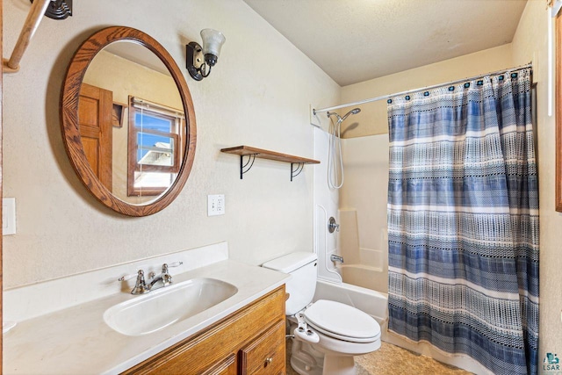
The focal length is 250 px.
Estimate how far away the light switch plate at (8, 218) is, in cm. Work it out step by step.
Edge pixels: (9, 197), (9, 235)
Physical size: about 12.0 cm
Size in the image = 235 - 197 = 38 px
Depth = focal length * physical size / size in the image = 250 * 12.0 / 38 = 78.9 cm
